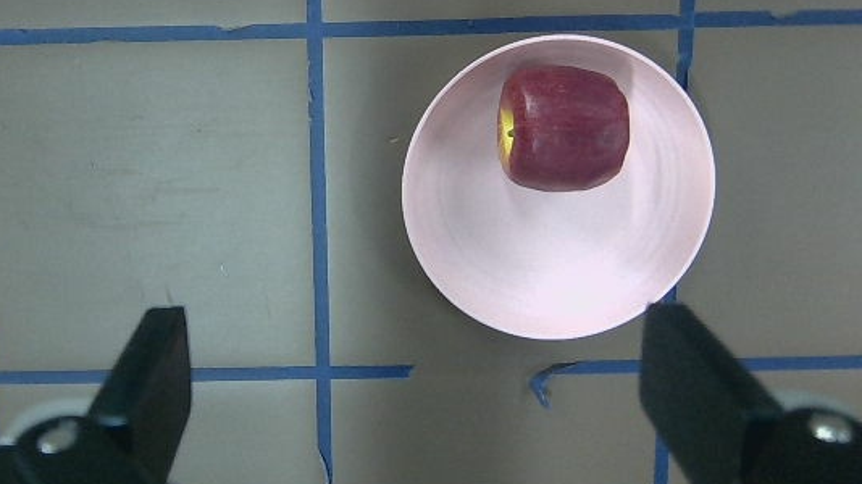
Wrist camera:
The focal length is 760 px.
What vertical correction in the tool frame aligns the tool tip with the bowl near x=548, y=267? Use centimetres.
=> down by 11.3
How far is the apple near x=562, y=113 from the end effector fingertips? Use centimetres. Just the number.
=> 28.2
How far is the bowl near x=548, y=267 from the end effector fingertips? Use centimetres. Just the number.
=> 36.5
